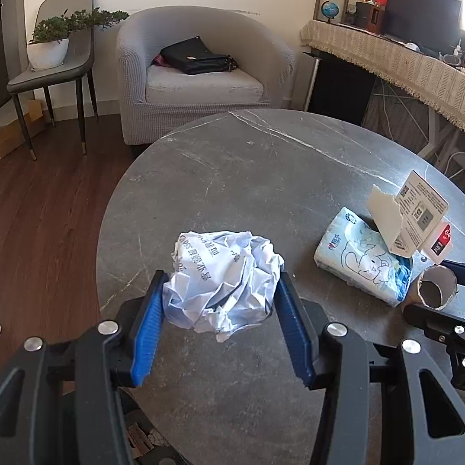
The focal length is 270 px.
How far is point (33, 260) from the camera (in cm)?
71.3
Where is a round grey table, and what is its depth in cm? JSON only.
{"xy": [267, 166], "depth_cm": 26.8}
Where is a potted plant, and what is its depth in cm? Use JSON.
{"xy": [55, 45], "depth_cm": 86.4}
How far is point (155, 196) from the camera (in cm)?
21.8
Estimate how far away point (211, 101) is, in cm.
97.6
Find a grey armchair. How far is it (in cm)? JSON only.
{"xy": [205, 88], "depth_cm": 95.0}
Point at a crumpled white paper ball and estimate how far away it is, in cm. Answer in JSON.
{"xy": [226, 278], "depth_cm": 10.6}
